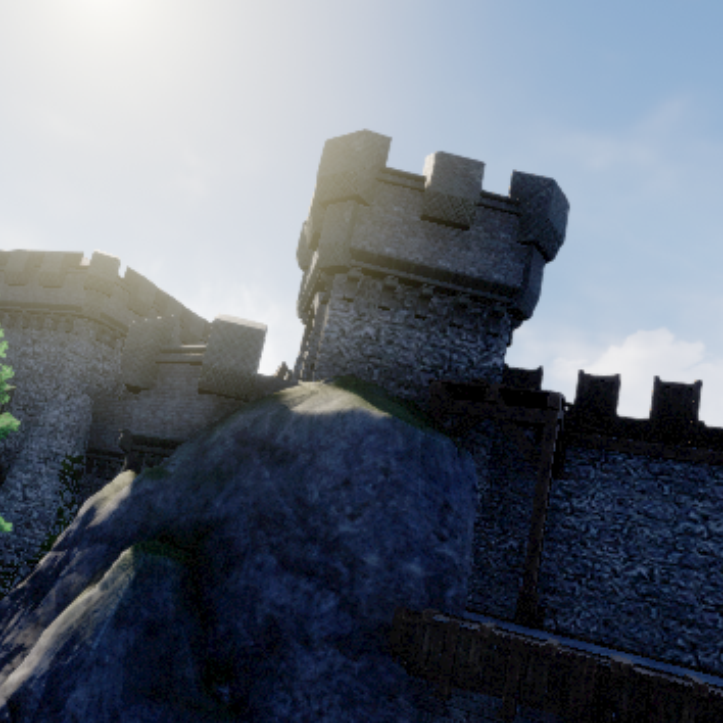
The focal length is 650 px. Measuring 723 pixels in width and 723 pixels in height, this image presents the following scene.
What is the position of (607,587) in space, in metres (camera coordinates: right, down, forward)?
(5.98, 5.64, 17.12)

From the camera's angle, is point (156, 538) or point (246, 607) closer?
point (246, 607)

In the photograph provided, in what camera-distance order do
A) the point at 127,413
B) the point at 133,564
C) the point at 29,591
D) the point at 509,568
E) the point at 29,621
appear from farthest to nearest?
the point at 127,413, the point at 509,568, the point at 29,591, the point at 29,621, the point at 133,564

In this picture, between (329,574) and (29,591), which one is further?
(29,591)

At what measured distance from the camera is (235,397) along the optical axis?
1602cm

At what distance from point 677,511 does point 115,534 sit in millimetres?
13492

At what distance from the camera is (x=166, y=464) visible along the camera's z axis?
14.8m

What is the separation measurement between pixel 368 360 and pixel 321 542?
636cm

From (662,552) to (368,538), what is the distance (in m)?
8.65

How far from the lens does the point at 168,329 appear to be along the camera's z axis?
18.1 m

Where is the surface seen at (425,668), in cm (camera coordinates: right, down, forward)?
(103, 520, 1112)

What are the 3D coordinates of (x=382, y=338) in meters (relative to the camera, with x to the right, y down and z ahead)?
(0.47, -0.61, 17.74)

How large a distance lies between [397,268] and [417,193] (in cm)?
223

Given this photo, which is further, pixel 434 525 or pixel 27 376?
pixel 27 376

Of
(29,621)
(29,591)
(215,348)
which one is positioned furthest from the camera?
(215,348)

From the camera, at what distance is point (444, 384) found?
644 inches

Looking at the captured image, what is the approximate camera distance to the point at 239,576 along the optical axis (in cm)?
1202

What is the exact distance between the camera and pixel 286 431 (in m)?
14.5

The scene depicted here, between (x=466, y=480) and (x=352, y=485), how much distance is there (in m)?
2.70

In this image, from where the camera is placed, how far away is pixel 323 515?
41.4ft

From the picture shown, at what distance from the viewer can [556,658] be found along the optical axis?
1065 cm

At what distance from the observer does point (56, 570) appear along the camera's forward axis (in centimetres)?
1316

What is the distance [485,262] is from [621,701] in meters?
11.2
